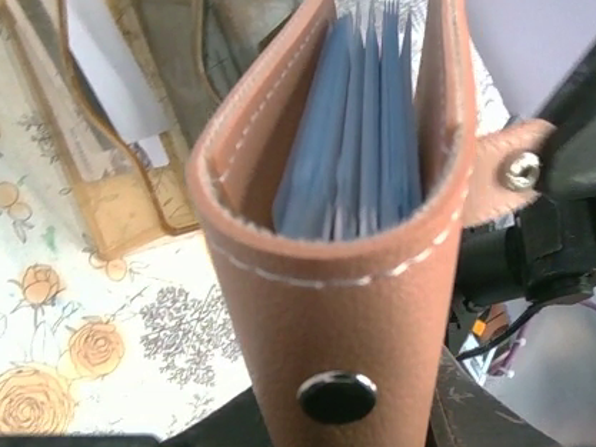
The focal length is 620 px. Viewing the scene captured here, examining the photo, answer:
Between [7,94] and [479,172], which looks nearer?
[479,172]

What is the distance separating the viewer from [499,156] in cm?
13.2

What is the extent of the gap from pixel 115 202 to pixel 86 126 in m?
0.042

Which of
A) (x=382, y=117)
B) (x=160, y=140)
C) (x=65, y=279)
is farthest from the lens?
(x=160, y=140)

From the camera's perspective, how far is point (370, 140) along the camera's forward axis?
65mm

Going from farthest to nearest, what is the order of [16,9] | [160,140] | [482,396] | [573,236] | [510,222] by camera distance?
[510,222], [573,236], [160,140], [16,9], [482,396]

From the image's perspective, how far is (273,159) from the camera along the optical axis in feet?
0.232

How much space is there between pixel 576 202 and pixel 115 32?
335 mm

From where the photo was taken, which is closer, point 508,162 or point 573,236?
point 508,162

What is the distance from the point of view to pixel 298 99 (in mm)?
78

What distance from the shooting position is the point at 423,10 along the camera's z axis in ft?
2.176

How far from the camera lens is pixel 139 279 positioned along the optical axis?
1.099 feet

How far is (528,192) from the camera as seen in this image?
0.138 metres

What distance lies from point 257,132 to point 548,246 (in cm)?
42.3

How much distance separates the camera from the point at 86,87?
13.60 inches

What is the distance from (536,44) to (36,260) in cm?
62.8

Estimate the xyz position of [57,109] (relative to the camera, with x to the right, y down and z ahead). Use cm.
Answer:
(-12.0, -5.7, 33.3)

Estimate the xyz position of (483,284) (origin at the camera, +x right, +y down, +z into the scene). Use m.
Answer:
(0.158, 0.052, 0.504)

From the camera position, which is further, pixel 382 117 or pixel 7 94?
pixel 7 94

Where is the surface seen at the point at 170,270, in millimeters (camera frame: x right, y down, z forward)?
(-69, 27, 350)

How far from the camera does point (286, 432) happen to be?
0.204 ft

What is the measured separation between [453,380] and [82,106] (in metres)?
0.287

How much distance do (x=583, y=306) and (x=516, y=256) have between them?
0.330 metres
